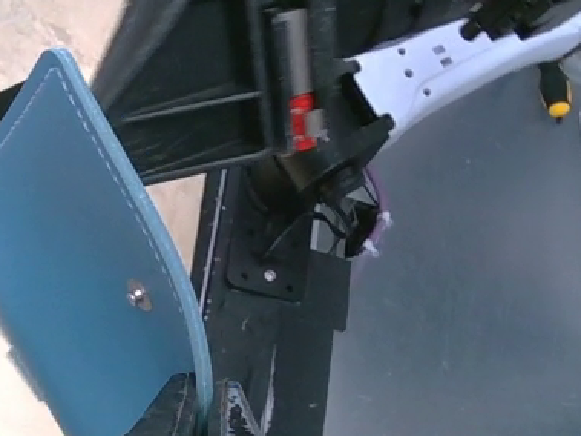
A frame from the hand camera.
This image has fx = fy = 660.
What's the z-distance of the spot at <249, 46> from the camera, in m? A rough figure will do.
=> 0.23 meters.
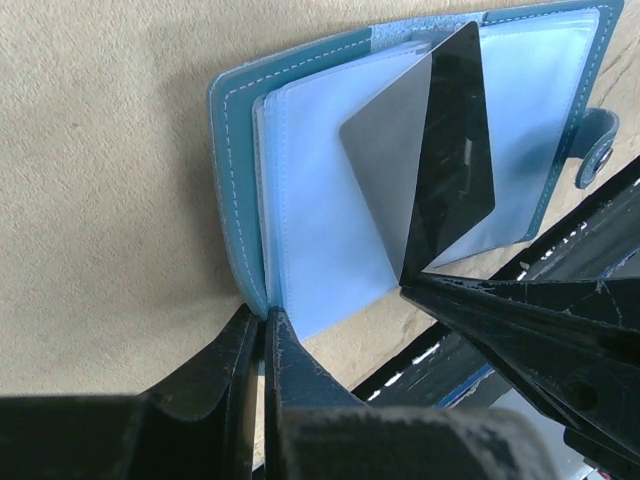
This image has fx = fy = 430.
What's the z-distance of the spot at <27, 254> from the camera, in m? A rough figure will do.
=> 0.11 meters.
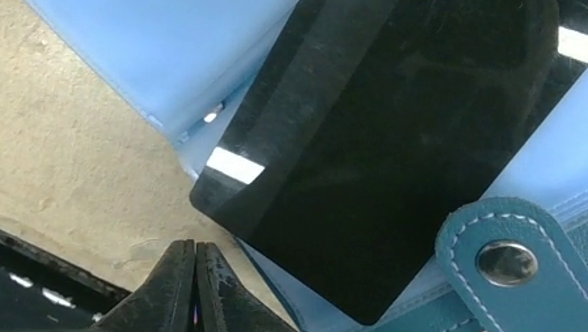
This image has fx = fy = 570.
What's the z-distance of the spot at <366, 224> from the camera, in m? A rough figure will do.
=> 0.13 meters.
